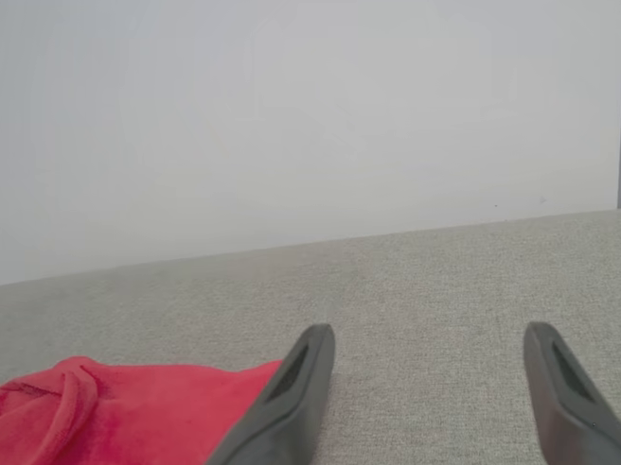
(1) Between the point at column 247, row 298 and the point at column 411, row 21, which is nearer the lens?
Solution: point at column 247, row 298
(2) Could you figure out which of the point at column 229, row 146 and the point at column 142, row 301 is farther away?
Solution: point at column 229, row 146
(3) Could you estimate how far the point at column 505, row 443 is from the camera (millimetres)?
Solution: 210
(4) how far away is the point at column 239, row 212 from the camera in this shot
(in millimetres)
Solution: 749
(5) Give the depth of the point at column 614, row 224 relative to the camera. (in millimetres)
Solution: 397
(6) Measure the straight-line distance from the point at column 505, row 443 to the point at column 614, row 224. (in millimetres)
Solution: 290
